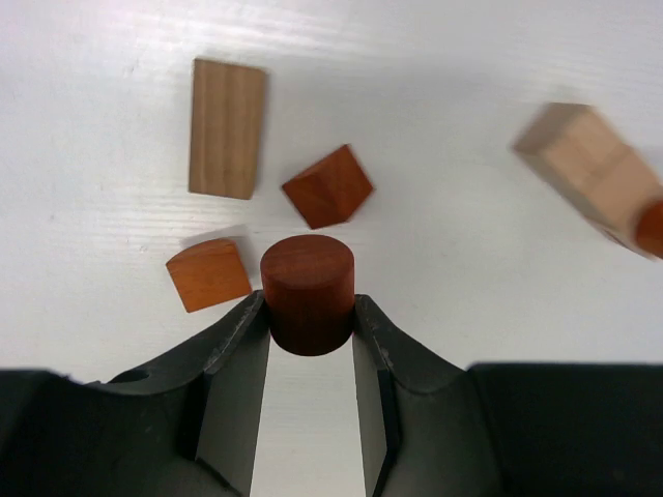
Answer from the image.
Find the true width of the reddish-brown cube at 329,191. Roughly is fine.
=> 4 cm
I'm curious how wide the reddish-brown round wooden cylinder at 307,269 is. Roughly is fine.
=> 3 cm
The reddish-brown round wooden cylinder at 307,269: how long? Roughly is fine.
=> 4 cm
What's the tan rectangular block at 229,90's width? Roughly is fine.
=> 3 cm
Estimate the distance from the camera to the reddish-brown round wooden cylinder at 307,269. Roughly is fine.
=> 12 cm
What would a ruler say the tan rectangular block at 229,90 is, lengthwise? Roughly is fine.
=> 6 cm
